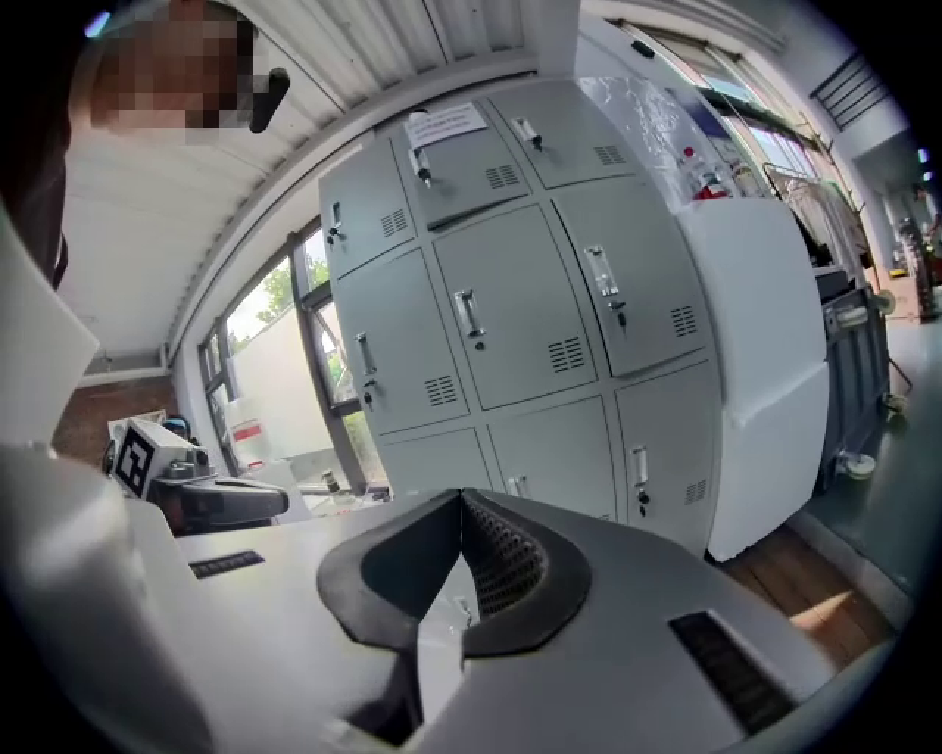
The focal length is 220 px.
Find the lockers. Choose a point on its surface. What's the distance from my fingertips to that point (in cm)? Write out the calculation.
Where the fingertips would meet: pixel (456, 481), depth: about 10.7 cm
Lockers: pixel (515, 309), depth: about 45.3 cm
Ahead = object depth - fingertip depth = 45.3 - 10.7 = 34.6 cm
Right of the fingertips: about 10.4 cm
Down from the fingertips: about -19.4 cm
Straight-line distance = sqrt(ahead^2 + right^2 + down^2) = sqrt(34.6^2 + 10.4^2 + (-19.4)^2) = 41.0 cm
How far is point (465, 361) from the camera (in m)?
0.488
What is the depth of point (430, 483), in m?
0.546
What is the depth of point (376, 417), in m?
0.551
